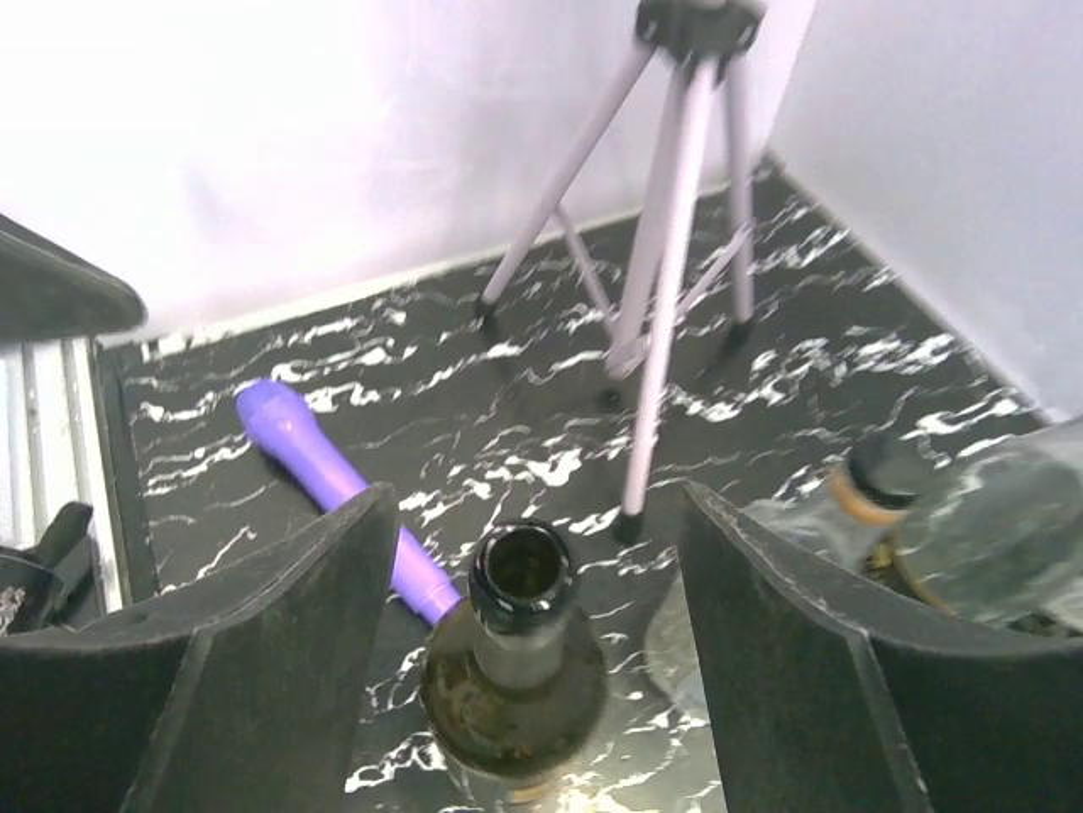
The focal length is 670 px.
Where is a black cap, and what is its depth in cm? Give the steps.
Position in the image: (520, 571)
Edges: (506, 522), (533, 628)
Span in pixels = √((533 - 506)² + (628 - 522)²) = 109 px
Real span ≈ 2.8 cm
Distance = focal length · real span / span in pixels = 670 · 2.8 / 109 = 17.2 cm
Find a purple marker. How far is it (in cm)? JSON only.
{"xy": [276, 415], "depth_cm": 47.9}
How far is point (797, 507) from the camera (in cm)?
29.6
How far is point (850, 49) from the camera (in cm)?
64.6
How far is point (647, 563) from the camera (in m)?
0.48
